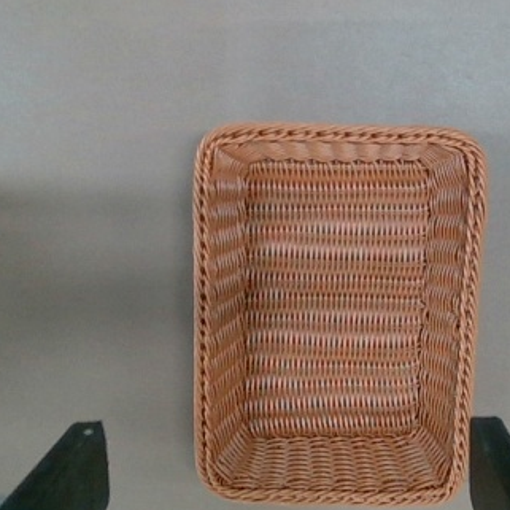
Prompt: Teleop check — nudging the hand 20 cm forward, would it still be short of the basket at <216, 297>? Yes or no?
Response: yes

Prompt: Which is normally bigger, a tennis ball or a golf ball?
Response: A tennis ball

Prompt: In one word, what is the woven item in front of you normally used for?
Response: Storage

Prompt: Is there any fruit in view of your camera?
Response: No, there's no fruit.

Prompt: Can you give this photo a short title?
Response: Empty Wicker Basket on Grey Surface

